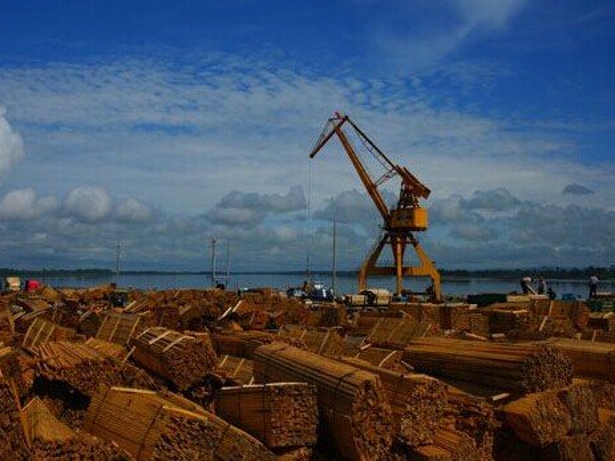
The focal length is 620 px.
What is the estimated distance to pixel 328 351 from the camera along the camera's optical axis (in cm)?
1354

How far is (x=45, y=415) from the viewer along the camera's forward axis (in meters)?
7.92

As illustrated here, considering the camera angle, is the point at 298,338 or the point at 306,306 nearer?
the point at 298,338

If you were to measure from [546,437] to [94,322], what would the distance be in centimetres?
1225

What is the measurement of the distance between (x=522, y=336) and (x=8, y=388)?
1213 centimetres

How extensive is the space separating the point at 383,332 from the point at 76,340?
25.1ft

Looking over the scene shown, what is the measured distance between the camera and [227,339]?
45.3ft

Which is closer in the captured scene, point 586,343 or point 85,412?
point 85,412

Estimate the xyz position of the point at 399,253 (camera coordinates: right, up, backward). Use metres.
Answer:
(6.54, -1.63, -45.23)

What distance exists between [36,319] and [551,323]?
14721mm

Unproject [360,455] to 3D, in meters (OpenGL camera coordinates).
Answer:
(0.65, -2.76, -7.70)

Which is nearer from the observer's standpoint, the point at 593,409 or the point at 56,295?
the point at 593,409

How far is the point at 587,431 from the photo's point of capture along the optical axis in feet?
31.4

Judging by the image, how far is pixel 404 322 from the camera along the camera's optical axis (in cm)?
1645

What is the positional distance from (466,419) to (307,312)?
15231 millimetres

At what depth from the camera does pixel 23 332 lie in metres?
16.6

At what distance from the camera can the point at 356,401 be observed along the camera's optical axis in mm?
7667

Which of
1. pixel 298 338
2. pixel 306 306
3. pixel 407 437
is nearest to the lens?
pixel 407 437

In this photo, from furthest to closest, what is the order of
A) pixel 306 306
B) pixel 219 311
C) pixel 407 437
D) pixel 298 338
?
pixel 306 306 → pixel 219 311 → pixel 298 338 → pixel 407 437

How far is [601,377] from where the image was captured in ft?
36.5

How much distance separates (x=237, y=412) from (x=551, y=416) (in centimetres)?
455

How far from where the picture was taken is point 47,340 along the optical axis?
520 inches

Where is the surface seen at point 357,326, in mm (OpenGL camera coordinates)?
(1555, -2976, -19487)
